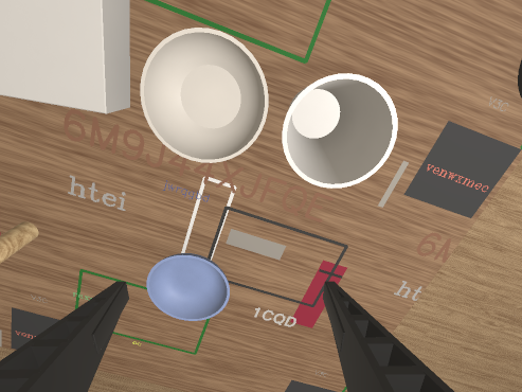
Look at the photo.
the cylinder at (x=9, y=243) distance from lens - 28.9 centimetres
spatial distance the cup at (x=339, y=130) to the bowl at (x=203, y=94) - 12.5 centimetres
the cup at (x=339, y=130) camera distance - 25.9 centimetres
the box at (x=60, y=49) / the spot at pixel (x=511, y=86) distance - 36.7 centimetres
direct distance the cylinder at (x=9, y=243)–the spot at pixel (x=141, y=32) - 24.2 centimetres
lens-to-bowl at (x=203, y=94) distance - 26.0 centimetres
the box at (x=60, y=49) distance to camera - 21.0 centimetres
